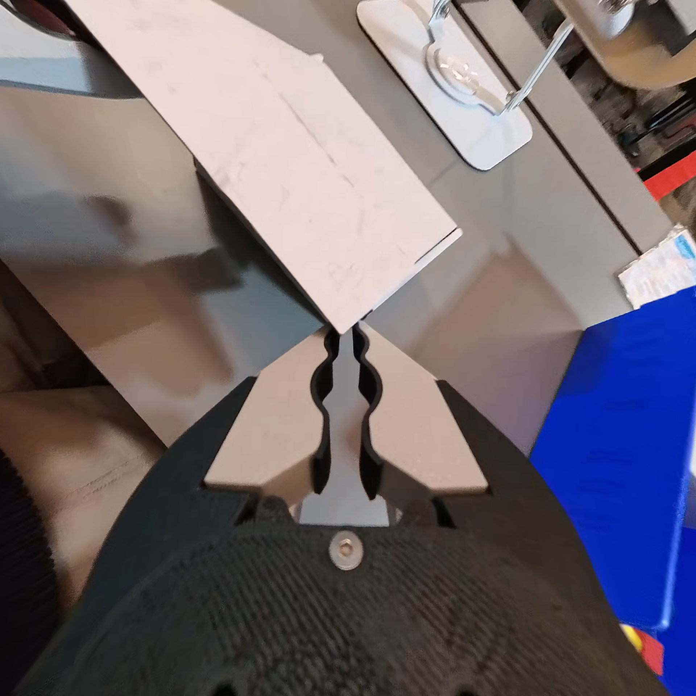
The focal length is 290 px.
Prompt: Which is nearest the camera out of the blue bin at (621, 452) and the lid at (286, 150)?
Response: lid

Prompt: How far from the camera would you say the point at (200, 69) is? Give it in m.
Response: 0.114

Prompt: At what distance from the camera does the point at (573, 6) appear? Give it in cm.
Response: 21.0

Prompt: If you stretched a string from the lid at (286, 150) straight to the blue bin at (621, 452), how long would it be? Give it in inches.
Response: 10.3

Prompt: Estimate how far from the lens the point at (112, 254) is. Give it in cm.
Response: 17.0

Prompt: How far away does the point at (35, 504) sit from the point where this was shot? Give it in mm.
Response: 184

